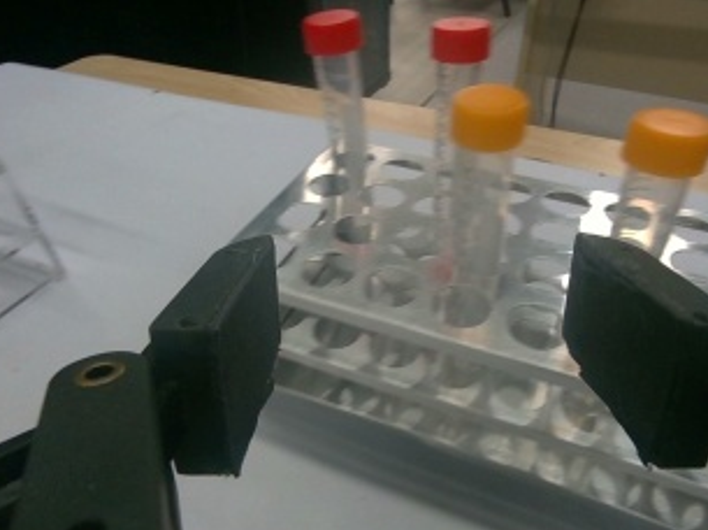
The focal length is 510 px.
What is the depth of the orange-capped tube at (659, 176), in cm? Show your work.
Actual span ≈ 1.7 cm
Edge pixels: (624, 159), (685, 188)
Apparent span = √((685 - 624)² + (188 - 159)²) = 68 px
Depth = focal length · actual span / apparent span = 510 · 1.7 / 68 = 12.8 cm
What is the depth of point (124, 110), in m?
0.44
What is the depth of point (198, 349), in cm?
7.1
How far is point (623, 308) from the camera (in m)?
0.08
